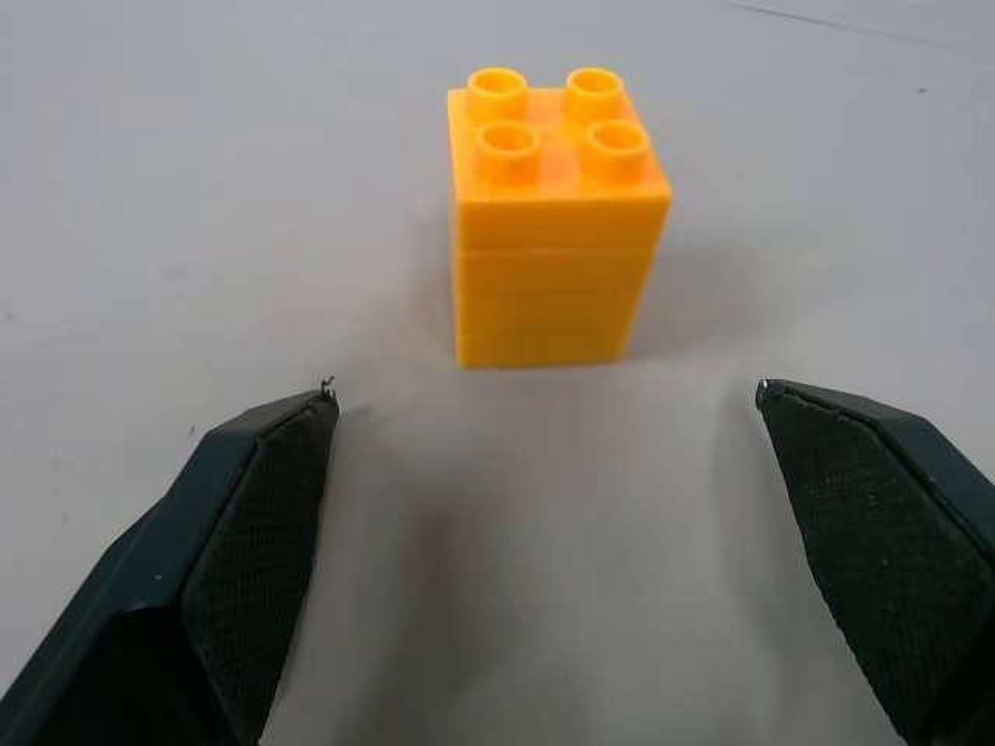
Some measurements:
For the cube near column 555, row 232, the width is 0.030 m.
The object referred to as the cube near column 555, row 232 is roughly 0.046 m long.
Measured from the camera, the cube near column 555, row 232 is 0.088 m away.
